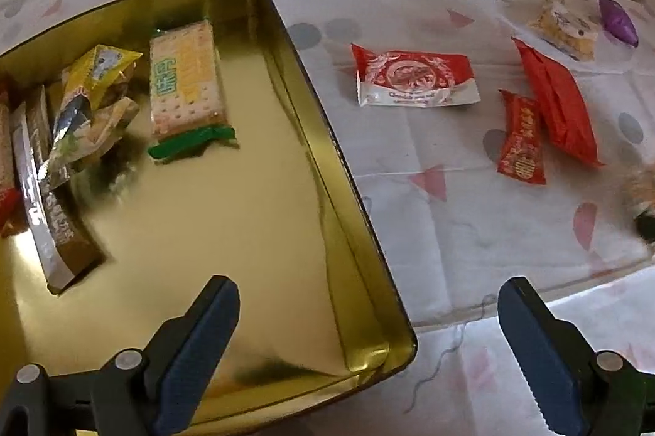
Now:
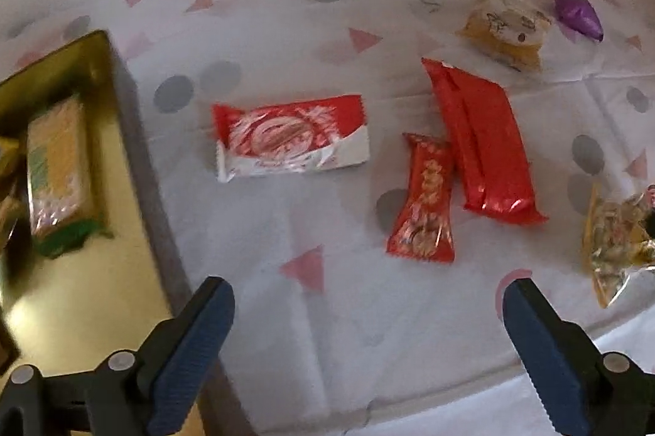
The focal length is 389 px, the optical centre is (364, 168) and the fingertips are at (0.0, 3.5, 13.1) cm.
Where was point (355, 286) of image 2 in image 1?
[470, 198]
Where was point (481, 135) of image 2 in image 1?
[560, 96]
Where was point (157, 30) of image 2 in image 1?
out of view
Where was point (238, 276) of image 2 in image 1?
[374, 183]
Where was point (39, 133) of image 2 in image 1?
[166, 48]
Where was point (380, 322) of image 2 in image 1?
[491, 230]
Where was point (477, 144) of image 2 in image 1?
[559, 102]
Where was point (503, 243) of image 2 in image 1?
[577, 180]
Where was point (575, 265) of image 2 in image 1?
[626, 208]
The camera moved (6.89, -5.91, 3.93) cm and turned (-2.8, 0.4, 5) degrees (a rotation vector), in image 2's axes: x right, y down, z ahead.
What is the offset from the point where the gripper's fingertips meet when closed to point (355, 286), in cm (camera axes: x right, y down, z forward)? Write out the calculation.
Match in image 1: (470, 198)
Lens distortion: small
With the camera's turn undone = (470, 198) rotated by (2.8, -0.4, -5) degrees = (468, 170)
Disparity in y = 170 - 286 = -116 px
Pixels from centre = 170 - 168 = 2 px
Depth = (focal length * move down - pixels from centre * move ahead) / disparity = (389 * (-5.91) - 2 * 3.93) / (-116) = (-2298.99 - 7.86) / (-116) = -2306.85 / (-116) = 19.9 cm
Right of the camera ≈ -0.5 cm
Down from the camera ≈ 6.2 cm
From the fingertips = (right, down, depth) - fingertips = (-0.5, 6.2, 19.9) - (0.0, 3.5, 13.1) = (-0.5, 2.7, 6.8) cm
Between the fingers? no
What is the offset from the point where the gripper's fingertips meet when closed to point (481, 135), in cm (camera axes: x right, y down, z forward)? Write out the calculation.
Match in image 1: (560, 96)
Lens distortion: too large to triangulate
Depth ≈ 21.6 cm
Right of the camera ≈ 6.7 cm
Down from the camera ≈ -1.9 cm
From the fingertips = (right, down, depth) - fingertips = (6.7, -1.9, 21.6) - (0.0, 3.5, 13.1) = (6.7, -5.4, 8.5) cm
Between the fingers? no
